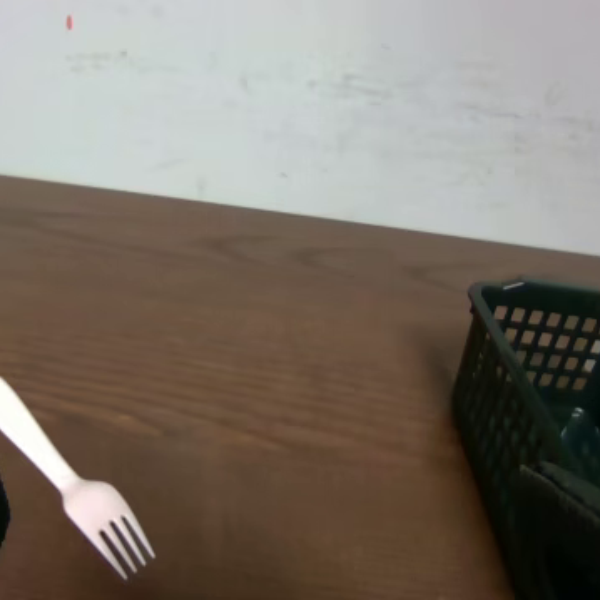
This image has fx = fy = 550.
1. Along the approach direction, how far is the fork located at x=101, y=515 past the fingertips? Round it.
12 cm or so.
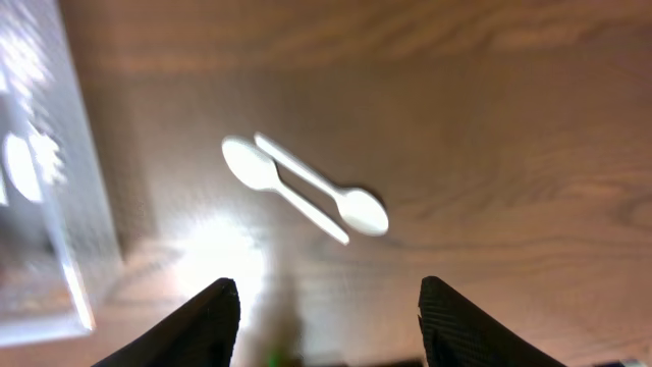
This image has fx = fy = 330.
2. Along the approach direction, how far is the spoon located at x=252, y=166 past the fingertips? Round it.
24 cm or so.
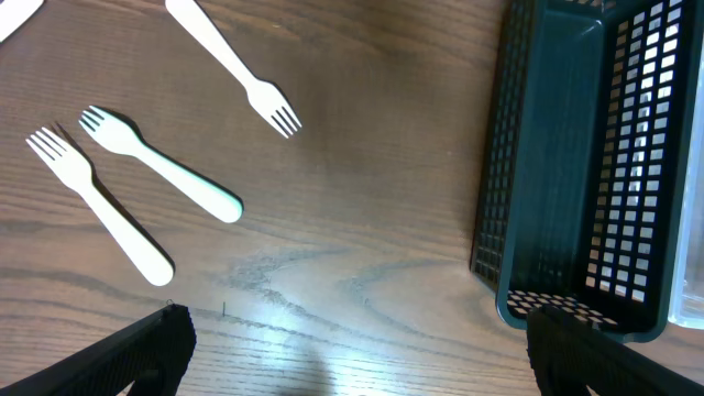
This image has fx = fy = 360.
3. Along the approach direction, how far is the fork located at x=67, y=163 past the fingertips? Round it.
21 cm or so.
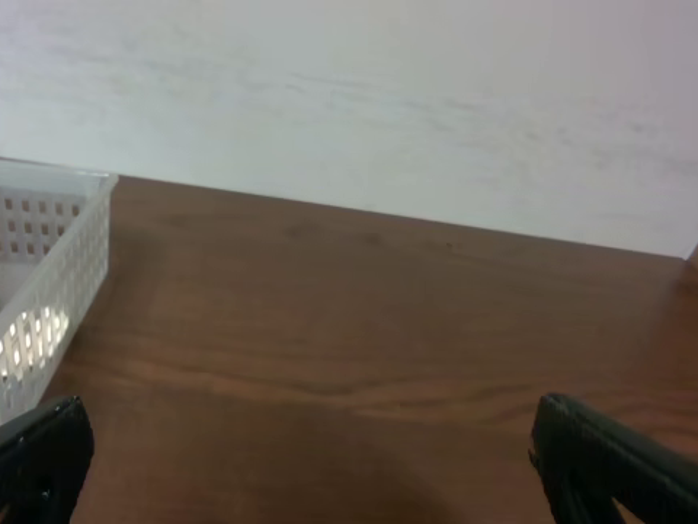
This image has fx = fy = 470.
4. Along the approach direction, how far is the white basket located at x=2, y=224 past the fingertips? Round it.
29 cm or so.
